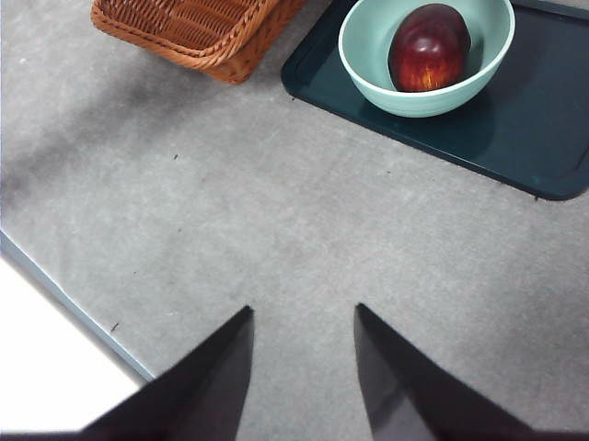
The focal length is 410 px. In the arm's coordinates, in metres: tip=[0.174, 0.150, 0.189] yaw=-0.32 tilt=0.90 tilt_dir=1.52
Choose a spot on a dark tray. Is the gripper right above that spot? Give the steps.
Dark tray: pixel (520, 133)
Where the gripper would land: (383, 384)
Gap right in the picture ≈ 0.115 m
Gap up in the picture ≈ 0.168 m
Picture right, in the arm's axes = (cos(yaw), sin(yaw)) = (cos(-0.32), sin(-0.32)) = (0.949, -0.315)
Picture up, in the arm's axes = (-sin(yaw), cos(yaw)) = (0.315, 0.949)
Move = gap right · picture right + gap up · picture up = 0.115 · (0.949, -0.315) + 0.168 · (0.315, 0.949) = (0.162, 0.123) m
New position = tip + move = (0.174, 0.150) + (0.162, 0.123) = (0.336, 0.273) m
Distance to move = √(0.162² + 0.123²) = 0.203 m
Lined up (within 0.02 m)? 0.203 ≥ 0.02, so no
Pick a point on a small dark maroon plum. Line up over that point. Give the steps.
Small dark maroon plum: pixel (430, 46)
Where the gripper would land: (383, 384)
Gap right in the picture ≈ 0.060 m
Gap up in the picture ≈ 0.211 m
Picture right, in the arm's axes = (cos(yaw), sin(yaw)) = (cos(-0.32), sin(-0.32)) = (0.949, -0.315)
Picture up, in the arm's axes = (-sin(yaw), cos(yaw)) = (0.315, 0.949)
Move = gap right · picture right + gap up · picture up = 0.060 · (0.949, -0.315) + 0.211 · (0.315, 0.949) = (0.123, 0.181) m
New position = tip + move = (0.174, 0.150) + (0.123, 0.181) = (0.297, 0.331) m
Distance to move = √(0.123² + 0.181²) = 0.219 m
Lined up to begin with (within 0.02 m)? 0.219 ≥ 0.02, so no
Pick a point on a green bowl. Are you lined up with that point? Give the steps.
Green bowl: pixel (371, 23)
Where the gripper would land: (383, 384)
Gap right in the picture ≈ 0.020 m (measured parallel to the ground, though from here the point appears left of the landing spot)
Gap up in the picture ≈ 0.268 m
Picture right, in the arm's axes = (cos(yaw), sin(yaw)) = (cos(-0.32), sin(-0.32)) = (0.949, -0.315)
Picture up, in the arm's axes = (-sin(yaw), cos(yaw)) = (0.315, 0.949)
Move = gap right · picture right + gap up · picture up = 0.020 · (0.949, -0.315) + 0.268 · (0.315, 0.949) = (0.103, 0.248) m
New position = tip + move = (0.174, 0.150) + (0.103, 0.248) = (0.277, 0.398) m
Distance to move = √(0.103² + 0.248²) = 0.269 m
Lined up (within 0.02 m)? 0.269 ≥ 0.02, so no
